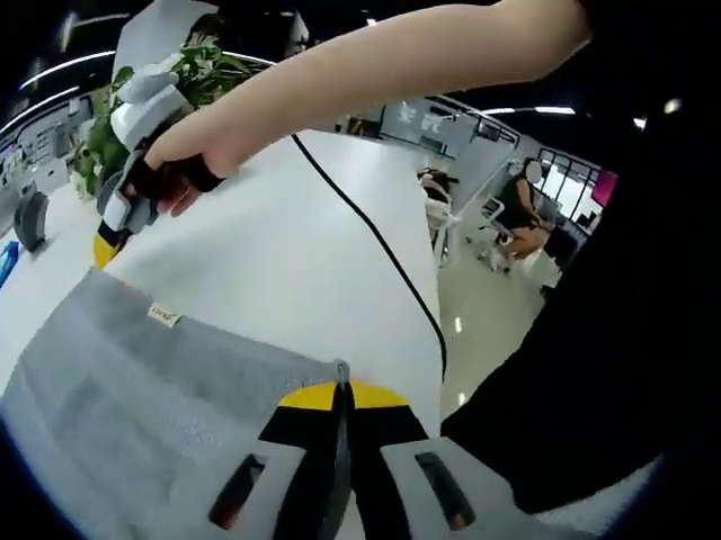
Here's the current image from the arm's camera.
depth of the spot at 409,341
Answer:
21.0 centimeters.
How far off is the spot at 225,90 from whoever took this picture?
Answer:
34.0 centimeters.
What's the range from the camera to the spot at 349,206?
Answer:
41.0 centimeters.
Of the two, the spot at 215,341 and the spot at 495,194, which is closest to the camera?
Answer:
The spot at 215,341.
